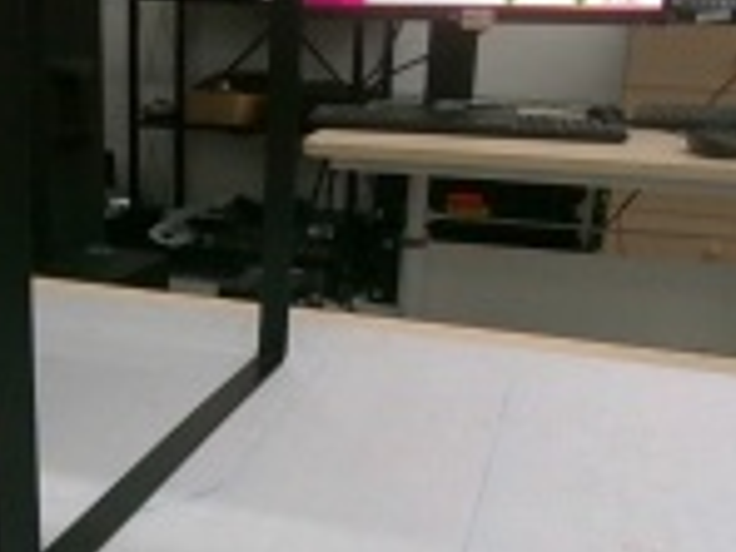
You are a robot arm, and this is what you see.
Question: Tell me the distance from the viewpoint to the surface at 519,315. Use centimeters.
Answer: 180.8 cm

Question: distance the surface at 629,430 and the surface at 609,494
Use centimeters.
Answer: 5.7 cm

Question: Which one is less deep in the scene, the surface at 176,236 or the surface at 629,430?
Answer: the surface at 629,430

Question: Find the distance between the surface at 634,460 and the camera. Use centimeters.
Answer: 35.4 cm

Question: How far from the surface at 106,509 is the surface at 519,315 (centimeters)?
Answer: 155.7 cm

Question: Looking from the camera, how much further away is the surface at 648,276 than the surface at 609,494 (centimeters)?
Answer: 144.9 cm

